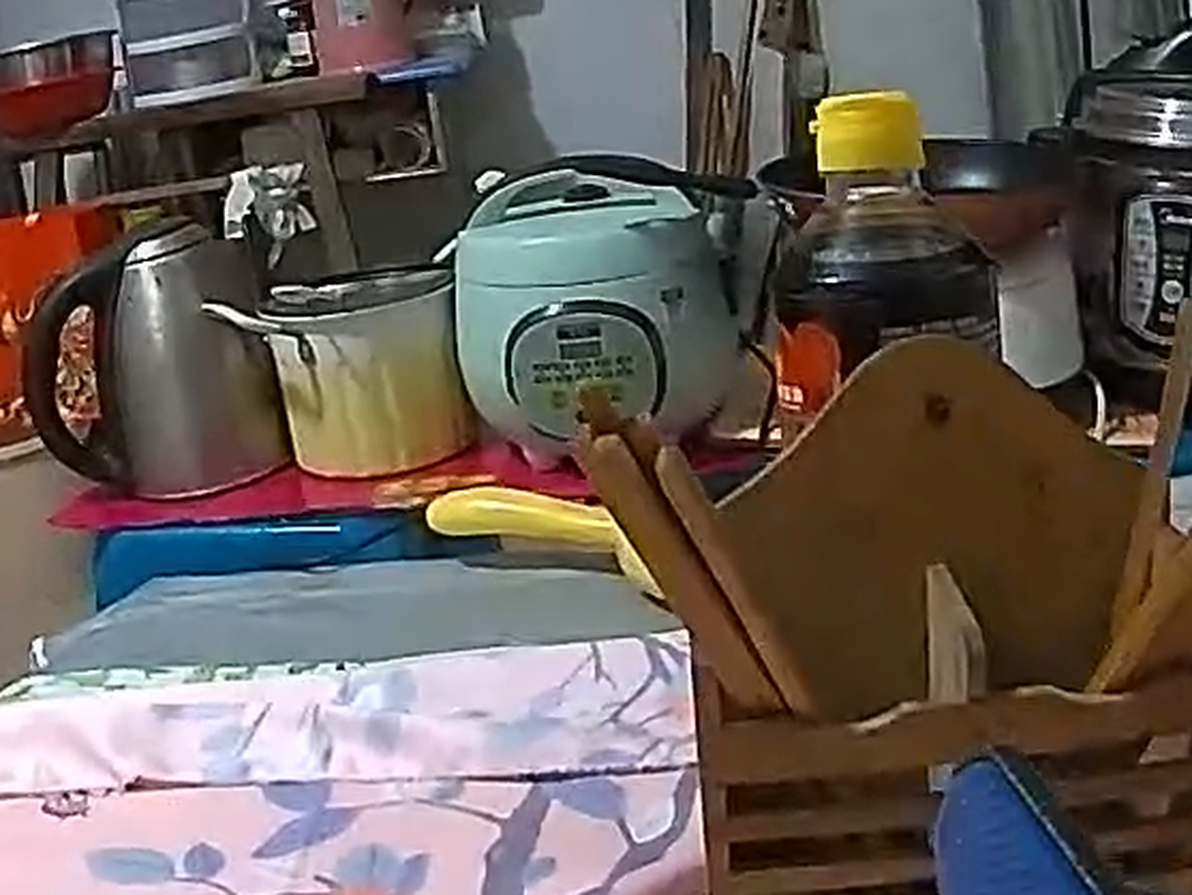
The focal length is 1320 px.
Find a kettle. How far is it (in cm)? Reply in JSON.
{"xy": [185, 401], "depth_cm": 107.9}
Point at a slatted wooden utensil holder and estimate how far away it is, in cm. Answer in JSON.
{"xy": [944, 519], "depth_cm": 34.9}
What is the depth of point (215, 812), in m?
0.542
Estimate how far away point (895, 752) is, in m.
0.305
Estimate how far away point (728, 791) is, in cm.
31.8
